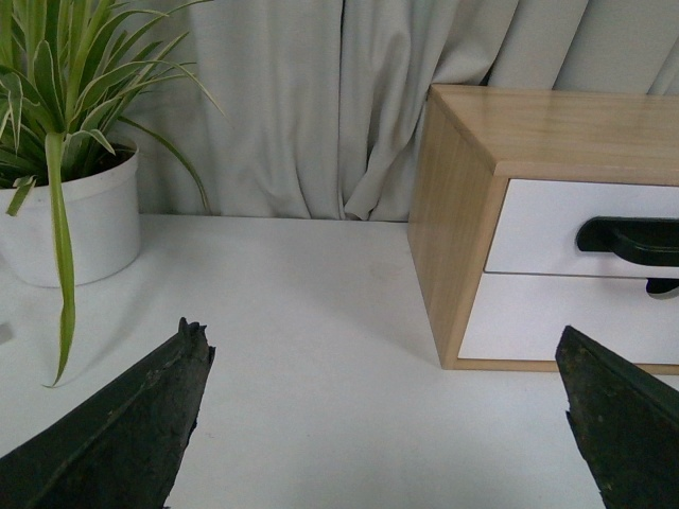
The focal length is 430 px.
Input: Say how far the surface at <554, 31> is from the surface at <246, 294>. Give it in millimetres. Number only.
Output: 461
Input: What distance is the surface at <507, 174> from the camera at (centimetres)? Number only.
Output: 29.4
